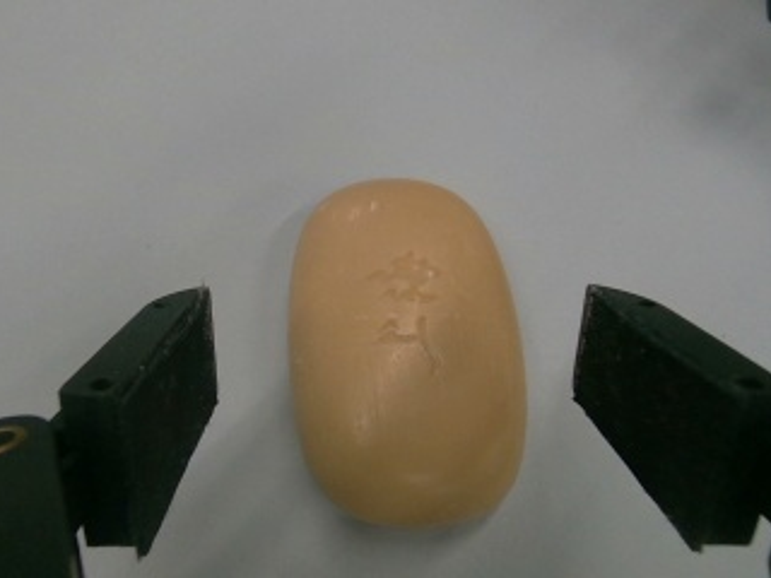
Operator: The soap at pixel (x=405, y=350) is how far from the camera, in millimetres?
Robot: 122 millimetres.
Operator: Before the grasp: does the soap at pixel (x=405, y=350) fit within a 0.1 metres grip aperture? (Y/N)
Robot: Y.
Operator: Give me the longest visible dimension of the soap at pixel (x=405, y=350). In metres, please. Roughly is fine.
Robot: 0.09 metres.
